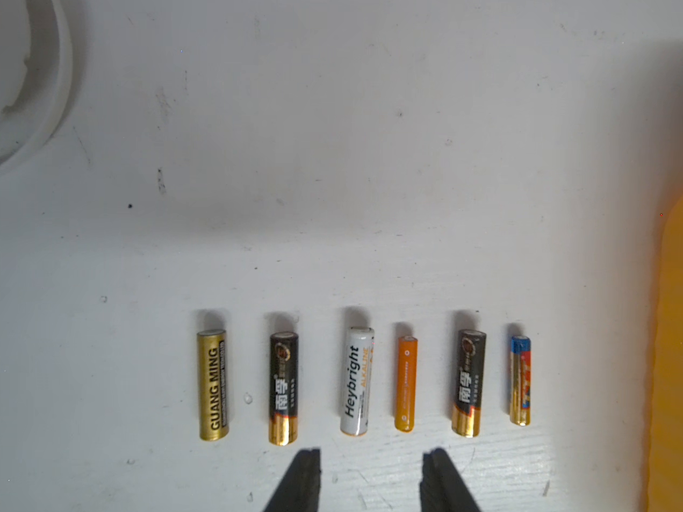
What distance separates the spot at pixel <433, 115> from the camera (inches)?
Close to 7.3 inches.

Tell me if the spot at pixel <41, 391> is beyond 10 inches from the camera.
no

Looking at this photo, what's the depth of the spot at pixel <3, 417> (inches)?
About 7.5 inches.

